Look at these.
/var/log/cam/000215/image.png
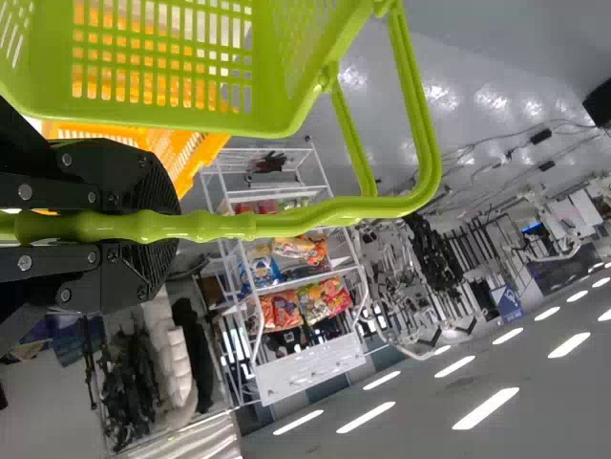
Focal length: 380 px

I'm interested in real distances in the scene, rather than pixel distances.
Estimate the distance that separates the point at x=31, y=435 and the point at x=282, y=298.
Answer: 13.0 ft
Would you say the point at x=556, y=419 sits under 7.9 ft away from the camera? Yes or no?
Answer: no
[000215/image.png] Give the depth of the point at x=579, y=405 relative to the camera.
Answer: 12.4 ft
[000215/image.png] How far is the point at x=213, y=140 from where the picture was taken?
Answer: 2.1 ft
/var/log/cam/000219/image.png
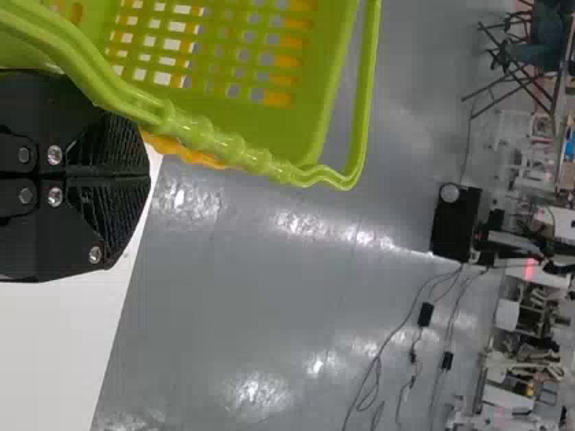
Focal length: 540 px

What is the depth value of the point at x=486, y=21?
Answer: 14.6 ft
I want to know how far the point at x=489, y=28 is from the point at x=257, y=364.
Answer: 11.5 ft
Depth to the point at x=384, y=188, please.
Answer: 10.3 ft
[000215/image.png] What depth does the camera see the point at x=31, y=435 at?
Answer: 13.4 ft
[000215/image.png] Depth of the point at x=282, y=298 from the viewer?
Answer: 6.9 ft
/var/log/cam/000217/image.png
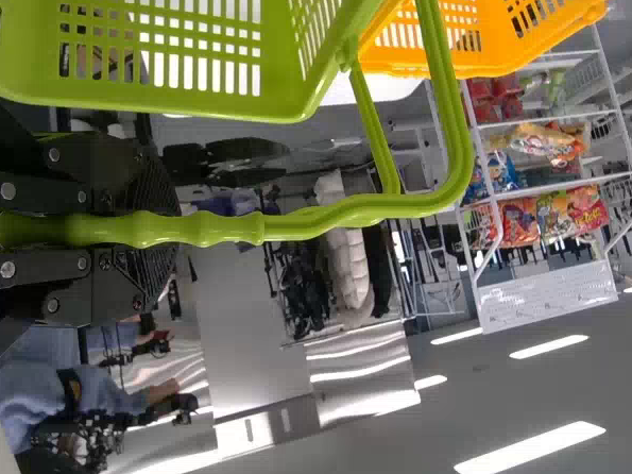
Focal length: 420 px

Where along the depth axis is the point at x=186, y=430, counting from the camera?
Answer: 11.9 ft
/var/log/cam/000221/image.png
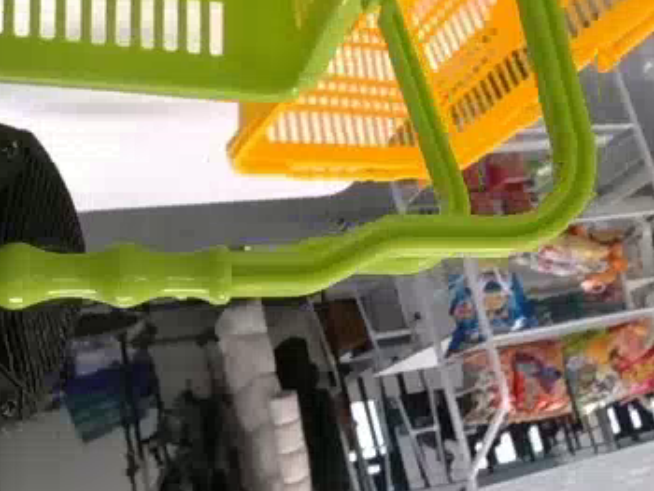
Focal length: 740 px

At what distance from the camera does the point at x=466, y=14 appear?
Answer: 2.3 ft
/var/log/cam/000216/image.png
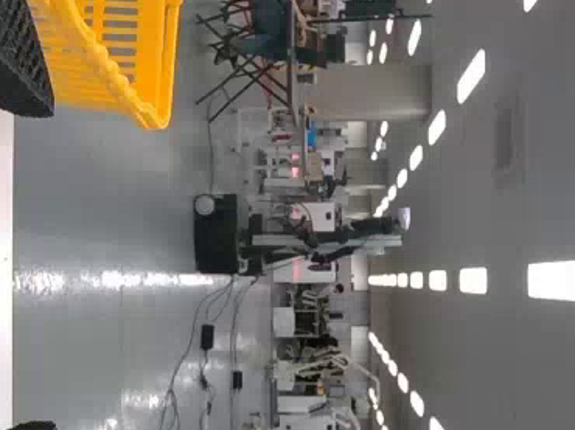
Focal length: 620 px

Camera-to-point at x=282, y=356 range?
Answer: 30.2 ft
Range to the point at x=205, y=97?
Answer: 15.8 ft
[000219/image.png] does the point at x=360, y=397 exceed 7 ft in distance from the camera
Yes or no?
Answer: yes
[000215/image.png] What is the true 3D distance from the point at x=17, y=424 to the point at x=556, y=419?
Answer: 18.5 ft
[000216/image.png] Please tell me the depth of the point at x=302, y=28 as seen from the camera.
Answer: 15.9 ft
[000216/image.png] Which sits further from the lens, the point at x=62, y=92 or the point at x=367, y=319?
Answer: the point at x=367, y=319
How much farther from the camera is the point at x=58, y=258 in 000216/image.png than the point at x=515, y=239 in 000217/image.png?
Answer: 1.8 ft
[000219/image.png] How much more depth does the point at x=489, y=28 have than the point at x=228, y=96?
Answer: 13.0 ft
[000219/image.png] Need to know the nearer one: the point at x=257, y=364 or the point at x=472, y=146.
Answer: the point at x=257, y=364
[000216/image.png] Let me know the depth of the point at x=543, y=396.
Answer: 15.2 ft
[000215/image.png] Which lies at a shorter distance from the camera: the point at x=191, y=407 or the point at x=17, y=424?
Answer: the point at x=191, y=407
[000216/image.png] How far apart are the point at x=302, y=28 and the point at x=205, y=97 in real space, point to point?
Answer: 3.0 ft
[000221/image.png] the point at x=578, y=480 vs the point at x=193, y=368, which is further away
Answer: the point at x=193, y=368
